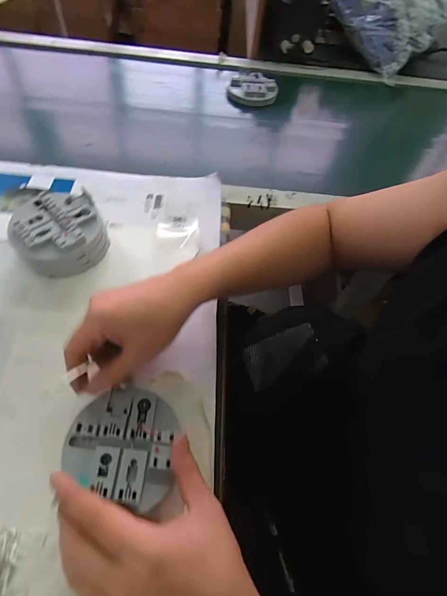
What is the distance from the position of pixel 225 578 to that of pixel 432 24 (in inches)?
41.96

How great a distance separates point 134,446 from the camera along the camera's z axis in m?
0.315

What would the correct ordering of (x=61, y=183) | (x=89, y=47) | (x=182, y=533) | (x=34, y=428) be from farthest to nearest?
(x=89, y=47)
(x=61, y=183)
(x=34, y=428)
(x=182, y=533)

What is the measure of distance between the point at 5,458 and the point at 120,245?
0.825 feet

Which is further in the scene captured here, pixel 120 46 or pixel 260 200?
pixel 120 46

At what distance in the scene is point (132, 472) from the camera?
30.7 cm

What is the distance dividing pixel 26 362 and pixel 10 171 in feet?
1.020

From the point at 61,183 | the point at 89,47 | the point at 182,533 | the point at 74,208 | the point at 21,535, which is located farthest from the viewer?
the point at 89,47

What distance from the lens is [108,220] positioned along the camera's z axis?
0.458 meters

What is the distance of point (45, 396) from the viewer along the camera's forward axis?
0.342 metres

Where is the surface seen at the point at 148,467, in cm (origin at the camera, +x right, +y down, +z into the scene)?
(-6.5, 14.2, 31.0)

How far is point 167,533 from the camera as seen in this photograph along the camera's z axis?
256 mm

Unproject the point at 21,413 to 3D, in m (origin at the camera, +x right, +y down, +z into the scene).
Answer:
(-0.192, 0.108, 0.333)

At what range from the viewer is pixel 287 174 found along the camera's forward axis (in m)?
1.141

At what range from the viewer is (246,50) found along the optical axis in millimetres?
2084

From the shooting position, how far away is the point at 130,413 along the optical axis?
33.1cm

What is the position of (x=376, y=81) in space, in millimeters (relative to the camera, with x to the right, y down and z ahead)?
(360, -511, 779)

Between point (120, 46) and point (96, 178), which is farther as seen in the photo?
point (120, 46)

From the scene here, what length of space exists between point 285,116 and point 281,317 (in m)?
0.581

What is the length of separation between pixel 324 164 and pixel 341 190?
13.8cm

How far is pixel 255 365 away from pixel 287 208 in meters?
0.237

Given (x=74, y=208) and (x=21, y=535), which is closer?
(x=21, y=535)

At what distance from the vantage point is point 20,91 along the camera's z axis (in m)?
0.880
